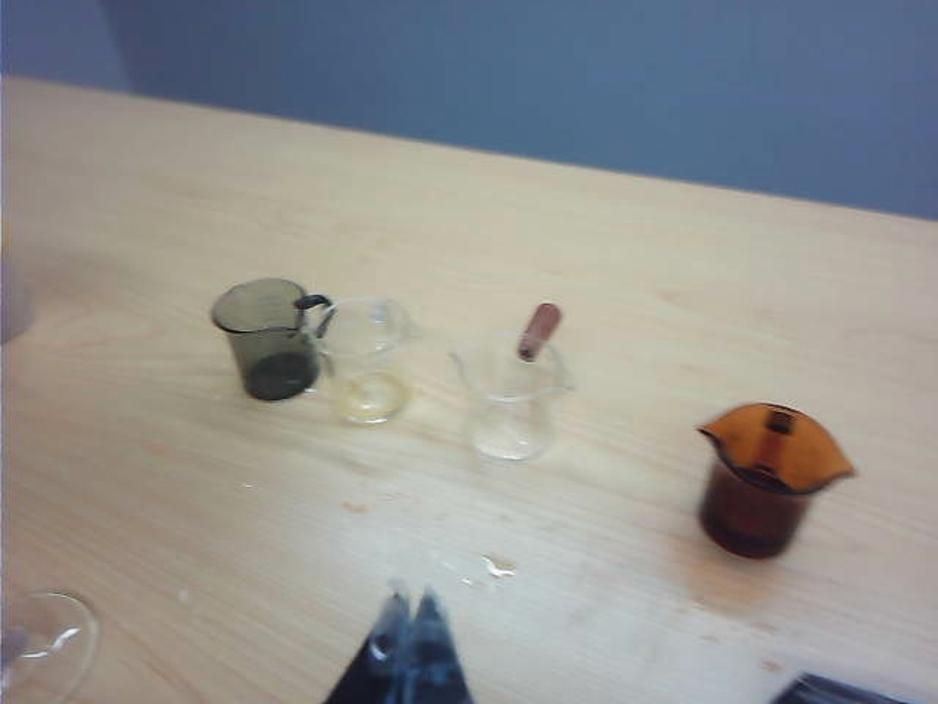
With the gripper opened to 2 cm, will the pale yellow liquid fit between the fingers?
No.

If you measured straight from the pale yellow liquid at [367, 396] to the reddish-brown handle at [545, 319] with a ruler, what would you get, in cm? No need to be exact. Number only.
13

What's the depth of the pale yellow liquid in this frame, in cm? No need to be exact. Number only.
45

